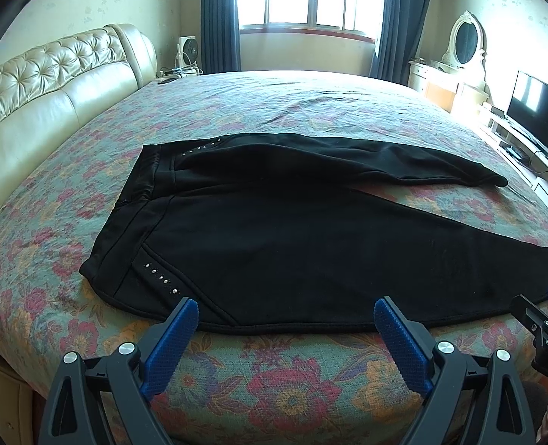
1. Tell me how far into the scene the point at (377, 73) sits, measured from the camera. In cm, please.
roughly 220.4 cm
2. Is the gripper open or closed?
The gripper is open.
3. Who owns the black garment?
I can't tell who owns it from the photo.
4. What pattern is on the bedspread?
A multicoloured floral pattern
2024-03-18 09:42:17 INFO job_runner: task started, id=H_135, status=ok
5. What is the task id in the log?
H_135
